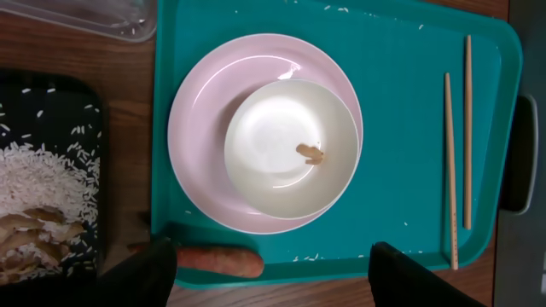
Is the gripper located right or left of the chopsticks at 450,147 in the camera view?
A: right
B: left
B: left
Is the gripper located right or left of the black tray at 86,112 in the camera view?
A: left
B: right
B: right
In this wrist-camera shot, is the white plate at 200,128 to the right or the left of the black tray at 86,112?
A: right
B: left
A: right
Tell me whether the chopsticks at 450,147 is left or right of the white bowl at 281,145 in the image.
A: left
B: right
B: right
